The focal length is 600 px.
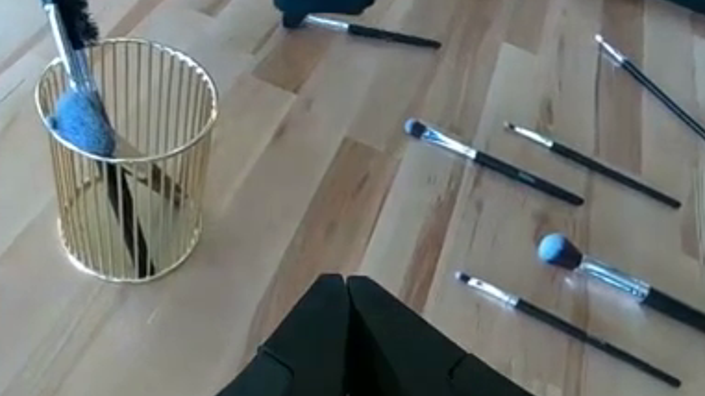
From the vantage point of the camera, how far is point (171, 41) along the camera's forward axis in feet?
1.456

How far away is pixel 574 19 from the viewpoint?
2.025ft

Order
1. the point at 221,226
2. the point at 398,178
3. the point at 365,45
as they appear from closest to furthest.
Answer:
the point at 221,226
the point at 398,178
the point at 365,45

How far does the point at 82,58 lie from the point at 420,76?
29.8cm

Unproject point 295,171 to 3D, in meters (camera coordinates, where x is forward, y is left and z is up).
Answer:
(0.399, 0.039, 0.018)

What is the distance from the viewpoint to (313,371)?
2.70 inches

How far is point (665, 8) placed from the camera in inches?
26.92

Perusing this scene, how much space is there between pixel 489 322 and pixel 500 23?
0.324 m

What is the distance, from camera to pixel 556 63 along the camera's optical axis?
559 millimetres

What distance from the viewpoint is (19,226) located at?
0.319 metres

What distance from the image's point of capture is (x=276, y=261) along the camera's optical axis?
352 millimetres

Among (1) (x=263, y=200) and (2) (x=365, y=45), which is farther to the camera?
(2) (x=365, y=45)

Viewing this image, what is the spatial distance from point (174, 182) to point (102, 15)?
0.240 m

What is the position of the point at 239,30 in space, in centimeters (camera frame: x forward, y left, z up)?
(47.2, 9.1, 13.3)

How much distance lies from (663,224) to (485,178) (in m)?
0.139

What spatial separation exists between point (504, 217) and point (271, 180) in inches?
6.40

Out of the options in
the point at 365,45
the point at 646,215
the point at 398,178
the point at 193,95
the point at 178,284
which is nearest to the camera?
the point at 193,95

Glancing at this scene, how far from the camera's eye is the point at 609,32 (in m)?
0.618

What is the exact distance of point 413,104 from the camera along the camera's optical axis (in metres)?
0.472

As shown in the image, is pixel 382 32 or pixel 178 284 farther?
pixel 382 32

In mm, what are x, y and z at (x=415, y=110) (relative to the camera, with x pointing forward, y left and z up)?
(468, -47, 68)

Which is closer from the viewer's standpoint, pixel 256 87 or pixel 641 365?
pixel 641 365
